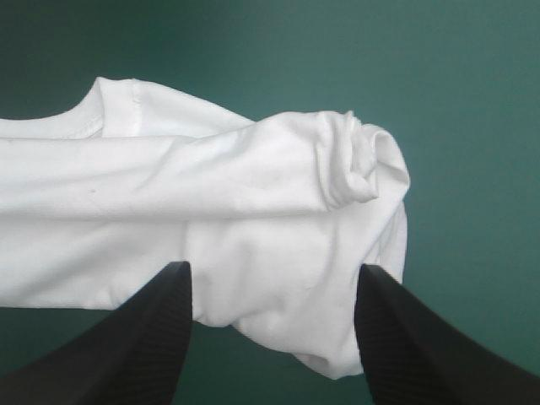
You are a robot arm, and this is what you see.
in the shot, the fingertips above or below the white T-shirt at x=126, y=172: below
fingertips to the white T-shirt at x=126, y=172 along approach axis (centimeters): 15.2
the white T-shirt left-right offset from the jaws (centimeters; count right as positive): -9.4
